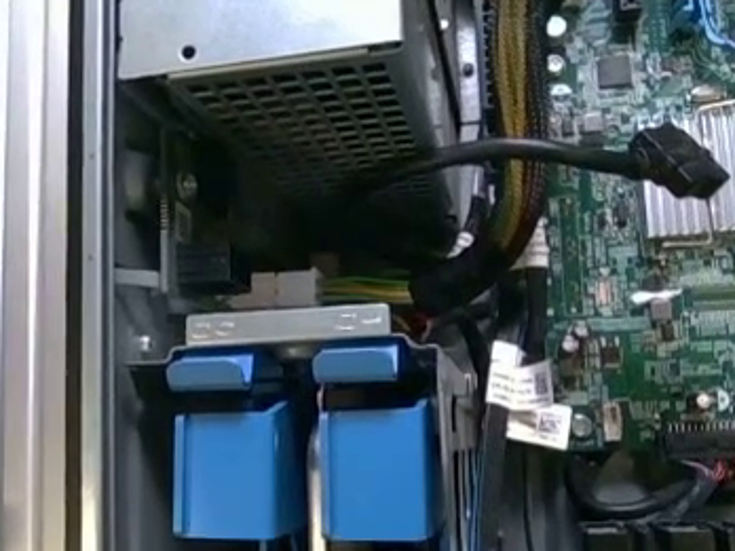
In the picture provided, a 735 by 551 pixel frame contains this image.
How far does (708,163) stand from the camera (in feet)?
0.780

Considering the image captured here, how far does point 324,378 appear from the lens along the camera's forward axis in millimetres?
166

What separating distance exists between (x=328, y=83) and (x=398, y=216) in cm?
10.0

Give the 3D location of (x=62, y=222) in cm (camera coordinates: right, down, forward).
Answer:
(-13.7, -2.3, 37.1)

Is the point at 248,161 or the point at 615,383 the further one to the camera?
the point at 615,383

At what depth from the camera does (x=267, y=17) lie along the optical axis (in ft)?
0.585

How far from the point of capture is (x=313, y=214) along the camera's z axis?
27.6 centimetres

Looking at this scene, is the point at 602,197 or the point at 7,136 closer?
the point at 602,197

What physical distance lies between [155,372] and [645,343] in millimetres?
182

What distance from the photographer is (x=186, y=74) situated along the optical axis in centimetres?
18.1

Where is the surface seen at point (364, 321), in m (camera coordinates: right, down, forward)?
(-0.001, 0.010, 0.171)

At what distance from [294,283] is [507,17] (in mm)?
94

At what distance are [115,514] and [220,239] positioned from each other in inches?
3.07

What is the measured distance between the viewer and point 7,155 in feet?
1.255

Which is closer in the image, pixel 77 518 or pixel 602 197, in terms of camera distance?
pixel 77 518

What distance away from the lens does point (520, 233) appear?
23.8 centimetres

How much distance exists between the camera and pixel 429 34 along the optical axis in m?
0.234

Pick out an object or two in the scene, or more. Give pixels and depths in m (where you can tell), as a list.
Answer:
- disk (379,463): 0.166 m
- loose black cable plug (676,155)
